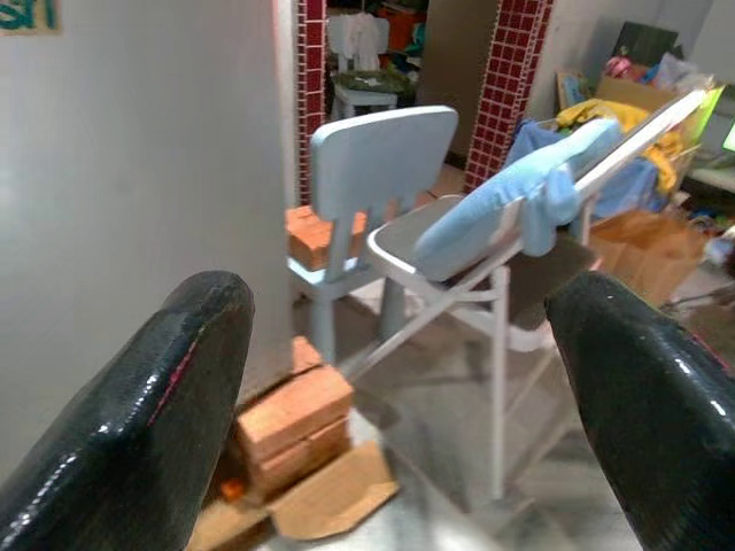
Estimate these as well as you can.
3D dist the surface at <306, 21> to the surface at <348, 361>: 80.8 centimetres
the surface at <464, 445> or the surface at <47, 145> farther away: the surface at <464, 445>
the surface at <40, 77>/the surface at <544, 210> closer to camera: the surface at <40, 77>
